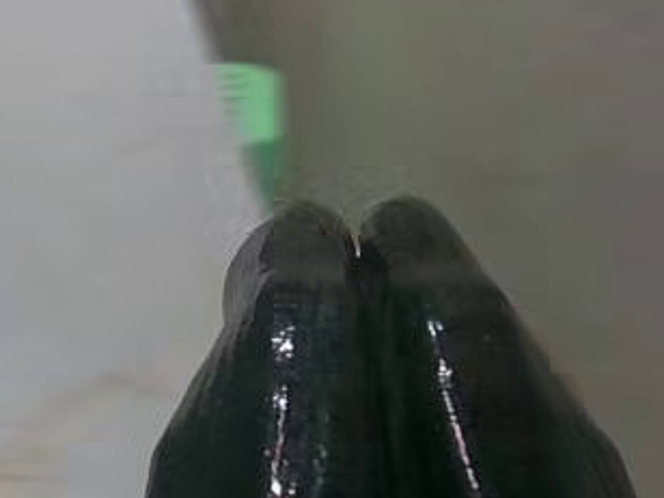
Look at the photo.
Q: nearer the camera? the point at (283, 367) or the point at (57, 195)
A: The point at (283, 367)
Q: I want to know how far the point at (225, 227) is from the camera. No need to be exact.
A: 0.35m
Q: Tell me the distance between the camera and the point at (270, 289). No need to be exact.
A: 0.08m
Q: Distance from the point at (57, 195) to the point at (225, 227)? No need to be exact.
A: 0.08m
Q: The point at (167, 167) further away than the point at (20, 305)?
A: Yep
